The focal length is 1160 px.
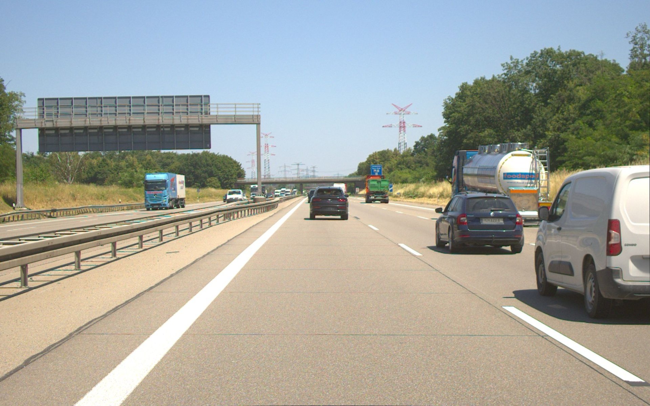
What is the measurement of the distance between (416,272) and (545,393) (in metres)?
12.9

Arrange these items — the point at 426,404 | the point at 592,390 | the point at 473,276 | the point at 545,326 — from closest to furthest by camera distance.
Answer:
the point at 426,404, the point at 592,390, the point at 545,326, the point at 473,276

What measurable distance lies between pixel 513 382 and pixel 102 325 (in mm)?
5409

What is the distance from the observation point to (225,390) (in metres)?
8.91

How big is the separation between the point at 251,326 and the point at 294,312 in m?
1.56

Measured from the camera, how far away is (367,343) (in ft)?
38.2

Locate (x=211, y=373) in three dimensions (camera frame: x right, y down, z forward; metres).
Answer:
(-0.92, 1.45, 9.66)

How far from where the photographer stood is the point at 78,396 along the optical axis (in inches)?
338

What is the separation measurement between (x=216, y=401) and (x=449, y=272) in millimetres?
13738

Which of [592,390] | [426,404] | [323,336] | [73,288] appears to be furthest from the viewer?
[73,288]

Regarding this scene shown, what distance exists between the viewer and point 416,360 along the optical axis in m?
10.5

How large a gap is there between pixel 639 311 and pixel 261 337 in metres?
3.95

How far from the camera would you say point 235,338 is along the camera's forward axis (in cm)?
1188

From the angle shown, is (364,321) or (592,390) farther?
(364,321)

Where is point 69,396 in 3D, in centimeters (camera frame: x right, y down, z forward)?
(-189, 147, 867)

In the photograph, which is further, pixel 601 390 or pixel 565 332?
pixel 565 332

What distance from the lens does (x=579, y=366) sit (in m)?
10.2

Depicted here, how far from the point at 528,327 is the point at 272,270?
370 inches

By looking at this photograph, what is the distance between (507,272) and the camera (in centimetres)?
2140

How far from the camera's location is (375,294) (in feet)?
56.1

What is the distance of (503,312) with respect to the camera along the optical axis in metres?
14.6

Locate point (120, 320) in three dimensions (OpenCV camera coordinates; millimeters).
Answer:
(-2359, 1406, 13530)

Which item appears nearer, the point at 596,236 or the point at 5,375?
the point at 5,375
